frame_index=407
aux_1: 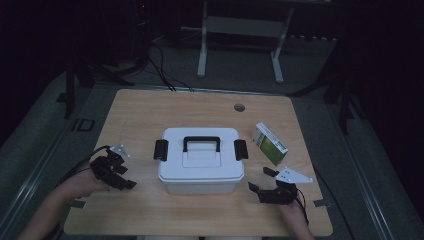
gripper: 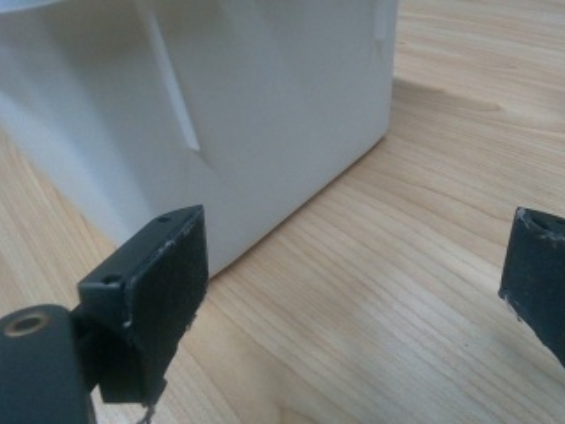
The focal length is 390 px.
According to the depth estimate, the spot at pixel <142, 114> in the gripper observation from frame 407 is 12 centimeters from the camera.
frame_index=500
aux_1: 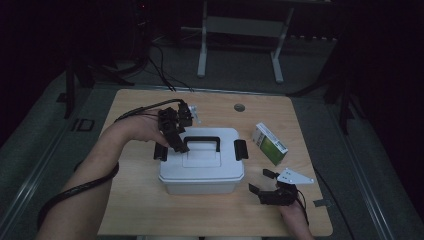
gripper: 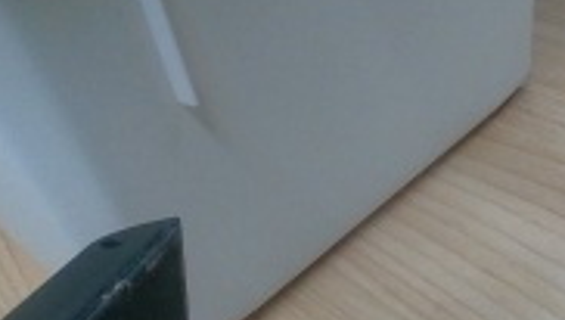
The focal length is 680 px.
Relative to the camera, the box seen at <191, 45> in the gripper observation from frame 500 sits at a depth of 14 centimeters.
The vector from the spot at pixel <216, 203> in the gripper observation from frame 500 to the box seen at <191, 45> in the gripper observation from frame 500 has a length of 4 centimeters.
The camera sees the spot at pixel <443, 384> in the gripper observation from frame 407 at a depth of 13 centimeters.
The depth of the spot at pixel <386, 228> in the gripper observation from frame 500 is 19 centimeters.
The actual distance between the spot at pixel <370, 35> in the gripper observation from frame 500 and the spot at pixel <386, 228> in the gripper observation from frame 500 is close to 6 centimeters.
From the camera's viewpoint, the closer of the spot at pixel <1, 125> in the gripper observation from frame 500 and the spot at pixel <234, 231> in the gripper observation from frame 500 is the spot at pixel <1, 125> in the gripper observation from frame 500.
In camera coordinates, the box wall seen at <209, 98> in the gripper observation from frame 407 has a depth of 13 centimeters.
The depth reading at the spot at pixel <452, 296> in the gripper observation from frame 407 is 15 centimeters.
